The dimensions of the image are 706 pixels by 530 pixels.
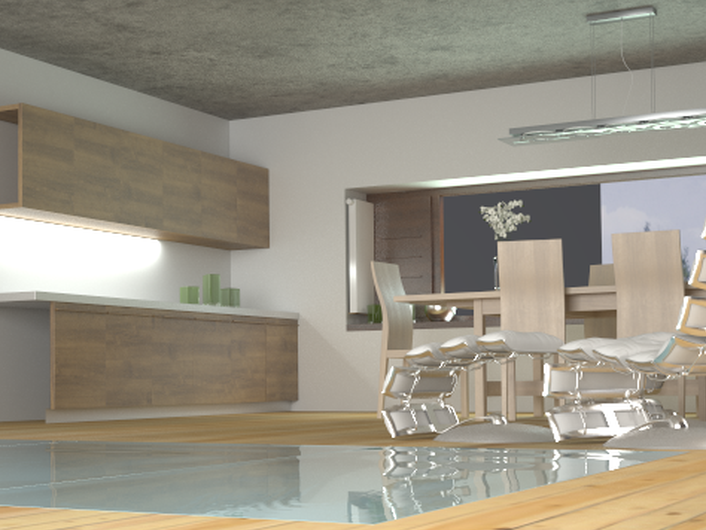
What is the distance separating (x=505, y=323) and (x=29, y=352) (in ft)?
10.7

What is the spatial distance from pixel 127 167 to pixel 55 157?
0.78 metres

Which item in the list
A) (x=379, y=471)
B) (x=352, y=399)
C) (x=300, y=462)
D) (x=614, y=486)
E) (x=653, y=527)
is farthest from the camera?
(x=352, y=399)

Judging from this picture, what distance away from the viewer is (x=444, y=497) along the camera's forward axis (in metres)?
2.73

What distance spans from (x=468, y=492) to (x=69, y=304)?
562cm

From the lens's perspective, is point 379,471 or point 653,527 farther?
point 379,471

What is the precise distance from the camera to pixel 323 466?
375 centimetres

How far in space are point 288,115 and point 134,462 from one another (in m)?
7.17

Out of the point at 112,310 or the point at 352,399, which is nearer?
the point at 112,310

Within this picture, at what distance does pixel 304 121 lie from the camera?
35.6 feet

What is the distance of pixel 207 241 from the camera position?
34.0 feet

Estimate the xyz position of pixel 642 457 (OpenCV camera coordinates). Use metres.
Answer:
(0.89, 0.59, 4.08)

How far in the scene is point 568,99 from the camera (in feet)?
32.4

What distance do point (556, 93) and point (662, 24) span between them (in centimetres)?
156

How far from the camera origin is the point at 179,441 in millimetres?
5412

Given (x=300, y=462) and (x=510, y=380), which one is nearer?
(x=300, y=462)

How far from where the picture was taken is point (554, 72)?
31.7ft

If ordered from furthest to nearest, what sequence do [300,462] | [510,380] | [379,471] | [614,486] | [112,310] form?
[112,310] > [510,380] > [300,462] > [379,471] > [614,486]

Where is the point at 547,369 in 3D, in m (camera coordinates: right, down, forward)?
(0.72, 0.39, 4.95)

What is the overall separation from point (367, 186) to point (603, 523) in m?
8.39

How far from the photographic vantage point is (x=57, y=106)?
9.13 meters

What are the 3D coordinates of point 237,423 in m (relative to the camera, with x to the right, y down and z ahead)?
(-0.68, 0.93, 7.66)

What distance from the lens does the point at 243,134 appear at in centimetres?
1111
